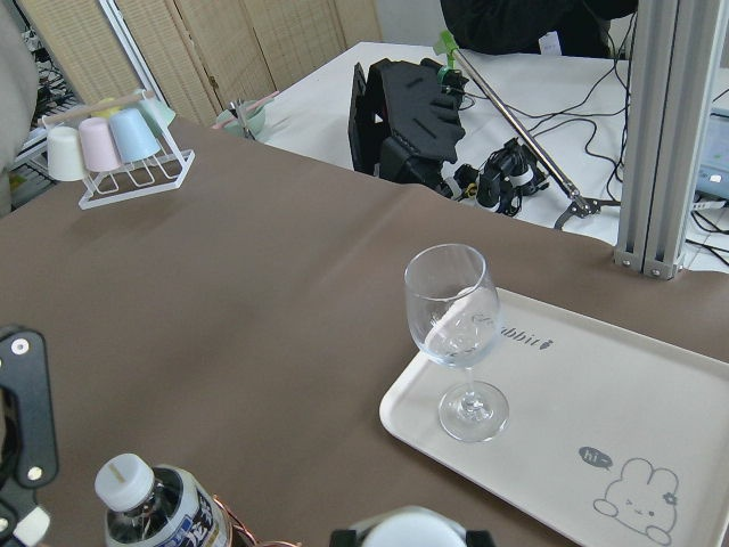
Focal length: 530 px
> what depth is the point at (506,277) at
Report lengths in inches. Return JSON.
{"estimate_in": 25.9}
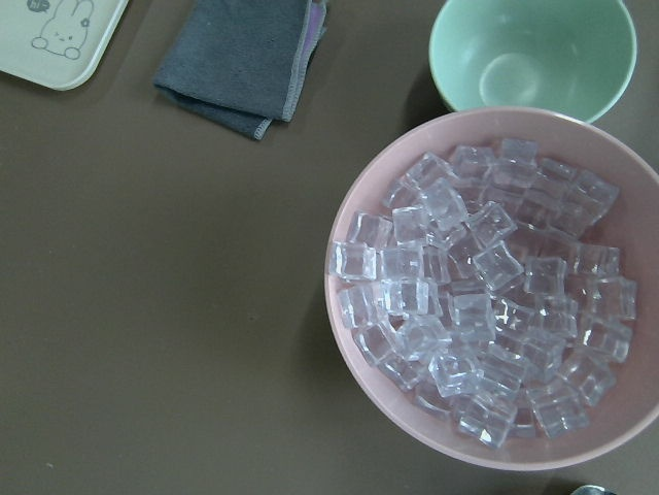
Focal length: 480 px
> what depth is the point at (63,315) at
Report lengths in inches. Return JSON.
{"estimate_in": 16.3}
